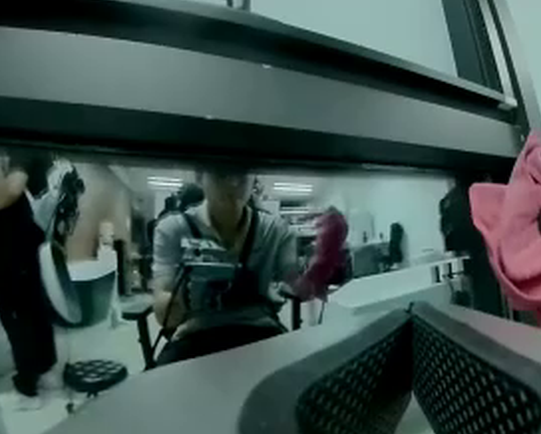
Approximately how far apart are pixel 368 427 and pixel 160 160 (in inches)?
12.12

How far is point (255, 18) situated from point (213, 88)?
0.072 metres

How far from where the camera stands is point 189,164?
13.19 inches

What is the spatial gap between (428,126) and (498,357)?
28.5 centimetres

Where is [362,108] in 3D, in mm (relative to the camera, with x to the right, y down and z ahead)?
(83, -104, 265)

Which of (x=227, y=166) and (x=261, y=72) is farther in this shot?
(x=227, y=166)

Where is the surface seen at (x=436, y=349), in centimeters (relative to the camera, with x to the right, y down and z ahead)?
(4.8, 4.5, 8.3)

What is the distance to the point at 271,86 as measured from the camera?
0.811 feet

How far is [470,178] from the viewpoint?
1.252 feet

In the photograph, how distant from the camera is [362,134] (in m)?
0.263

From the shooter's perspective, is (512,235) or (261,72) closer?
(512,235)

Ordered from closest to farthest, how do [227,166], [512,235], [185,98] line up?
[512,235]
[185,98]
[227,166]

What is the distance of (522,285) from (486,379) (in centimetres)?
16.5

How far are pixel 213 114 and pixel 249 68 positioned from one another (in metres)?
0.051

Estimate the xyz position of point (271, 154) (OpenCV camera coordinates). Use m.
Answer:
(-0.001, -0.064, 0.318)

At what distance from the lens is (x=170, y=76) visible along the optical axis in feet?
0.757

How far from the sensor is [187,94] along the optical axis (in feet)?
0.762

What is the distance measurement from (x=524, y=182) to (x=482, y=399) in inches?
7.72

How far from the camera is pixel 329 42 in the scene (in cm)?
25.1

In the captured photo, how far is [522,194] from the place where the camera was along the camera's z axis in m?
0.174

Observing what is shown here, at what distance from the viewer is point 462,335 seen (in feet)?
0.245

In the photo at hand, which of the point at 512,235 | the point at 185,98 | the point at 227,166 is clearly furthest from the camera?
the point at 227,166
